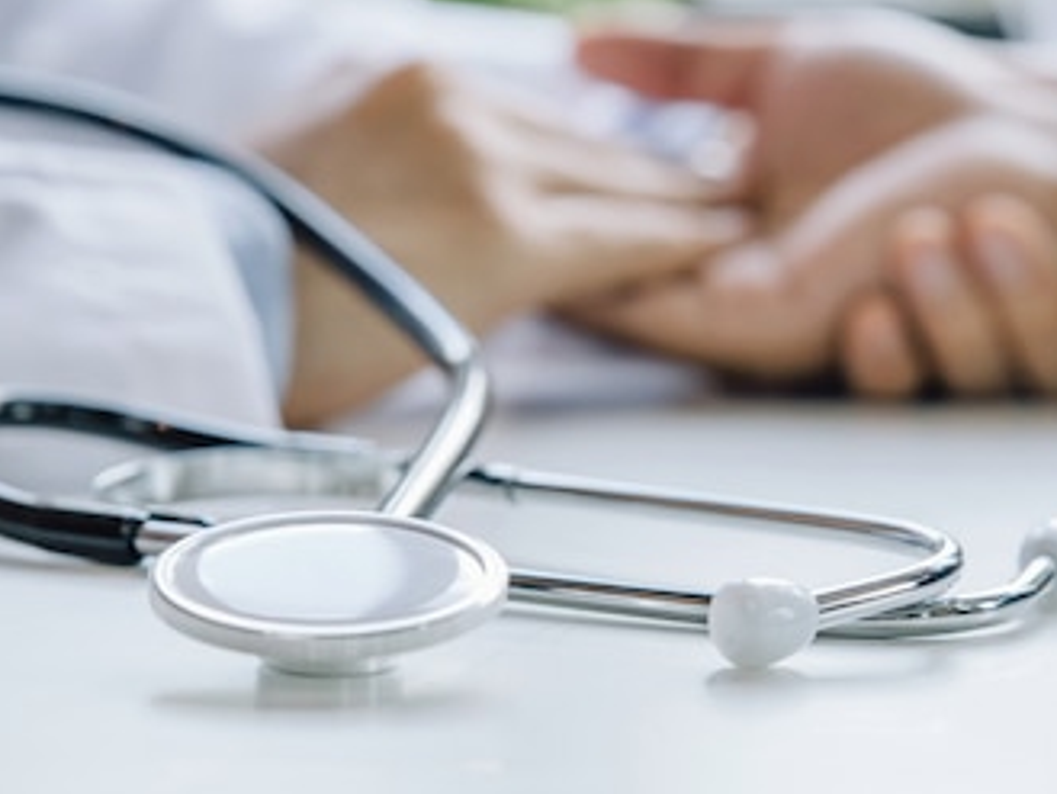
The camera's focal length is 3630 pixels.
Prompt: How big is the stethoscope chest piece at column 329, row 589 along its longest side? Reply in plain English.
Response: From one end to the other, the stethoscope chest piece at column 329, row 589 is roughly 47 mm.

Prompt: Depth reading at the stethoscope at column 399, row 493? Reply in plain English.
Response: In camera coordinates, the stethoscope at column 399, row 493 has a depth of 521 mm.

Prompt: Distance, the stethoscope chest piece at column 329, row 589 to the stethoscope at column 399, row 493? Reply in plain English.
Response: As the crow flies, the stethoscope chest piece at column 329, row 589 to the stethoscope at column 399, row 493 is 45 mm.

Prompt: What distance is the stethoscope chest piece at column 329, row 589 from the camera at? Reply in plain English.
Response: The photo places the stethoscope chest piece at column 329, row 589 at a depth of 477 mm.

